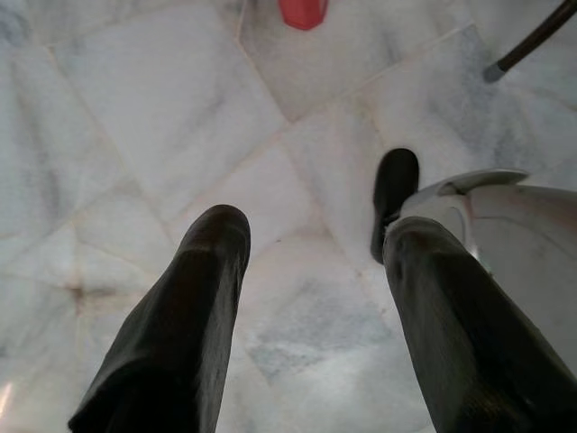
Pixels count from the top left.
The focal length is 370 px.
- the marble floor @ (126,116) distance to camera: 25.0 in
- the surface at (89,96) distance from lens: 25.1 in
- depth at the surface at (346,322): 25.1 in
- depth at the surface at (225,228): 3.4 in
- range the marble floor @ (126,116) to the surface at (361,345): 22.8 in
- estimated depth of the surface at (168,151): 25.0 in
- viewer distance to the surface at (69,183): 25.9 in
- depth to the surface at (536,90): 22.8 in
